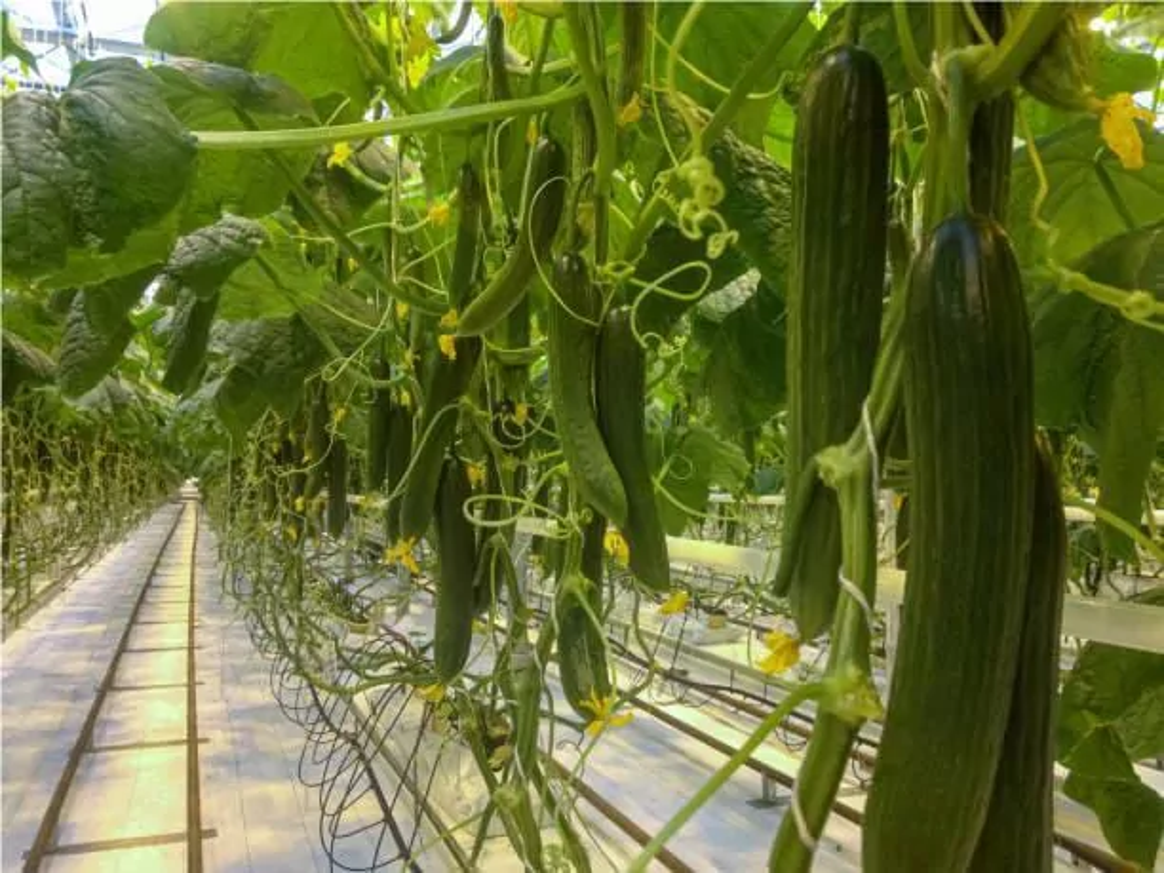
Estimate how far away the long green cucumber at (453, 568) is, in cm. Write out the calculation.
Edge pixels: (457, 458), (451, 678)
Physical size: about 21.6 cm
Apparent size = sqrt((457 - 451)^2 + (678 - 458)^2) = 220 px
Focal length: about 1110 px
Distance from the camera = focal length * physical size / apparent size = 1110 * 21.6 / 220 = 109.0 cm
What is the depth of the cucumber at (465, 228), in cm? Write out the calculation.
Edge pixels: (473, 166), (459, 310)
Physical size: about 11.8 cm
Apparent size = sqrt((473 - 459)^2 + (310 - 166)^2) = 145 px
Distance from the camera = focal length * physical size / apparent size = 1110 * 11.8 / 145 = 90.3 cm
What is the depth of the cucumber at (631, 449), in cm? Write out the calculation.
Edge pixels: (615, 307), (647, 587)
Physical size: about 18.1 cm
Apparent size = sqrt((647 - 615)^2 + (587 - 307)^2) = 282 px
Distance from the camera = focal length * physical size / apparent size = 1110 * 18.1 / 282 = 71.2 cm
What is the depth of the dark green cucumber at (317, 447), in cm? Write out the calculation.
Edge pixels: (318, 381), (317, 494)
Physical size: about 20.6 cm
Apparent size = sqrt((318 - 317)^2 + (494 - 381)^2) = 113 px
Distance from the camera = focal length * physical size / apparent size = 1110 * 20.6 / 113 = 202.4 cm
